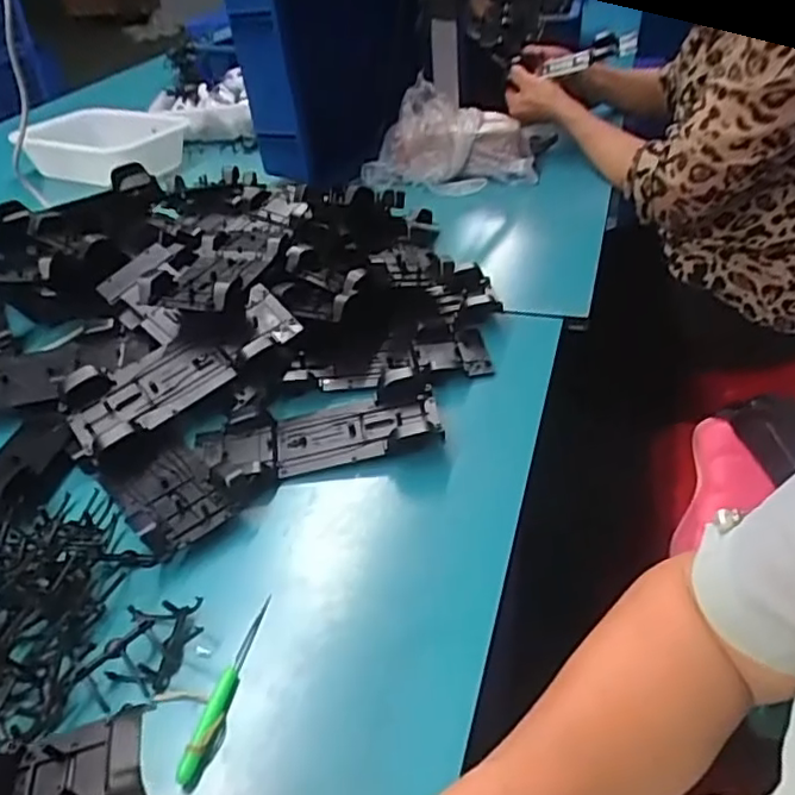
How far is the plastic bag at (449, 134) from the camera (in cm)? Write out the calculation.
Edge pixels: (360, 174), (537, 174)
Physical size parallel to the image plane ≈ 24.9 cm
Size in the image = 537 - 360 = 177 px
Focal length ≈ 700 px
Depth = focal length * physical size / size in the image = 700 * 24.9 / 177 = 98.5 cm
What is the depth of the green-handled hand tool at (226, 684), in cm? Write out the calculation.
Edge pixels: (270, 597), (182, 790)
Physical size parallel to the image plane ≈ 12.0 cm
Size in the image = sqrt((270 - 182)^2 + (790 - 597)^2) = 212 px
Depth = focal length * physical size / size in the image = 700 * 12.0 / 212 = 39.6 cm
